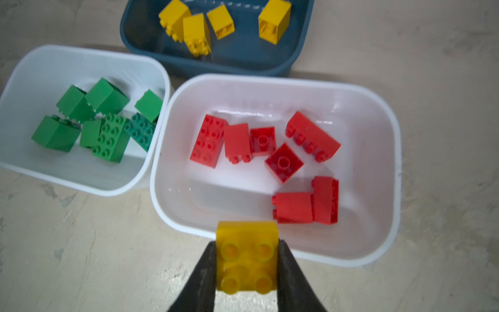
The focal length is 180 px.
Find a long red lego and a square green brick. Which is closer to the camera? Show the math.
Long red lego: pixel (324, 184), depth ≈ 19.7 cm
Square green brick: pixel (106, 99), depth ≈ 26.0 cm
Depths: 19.7 < 26.0
Closer to the camera: long red lego
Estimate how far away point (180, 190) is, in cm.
22.9
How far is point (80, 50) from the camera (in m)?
0.237
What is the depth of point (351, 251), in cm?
16.2
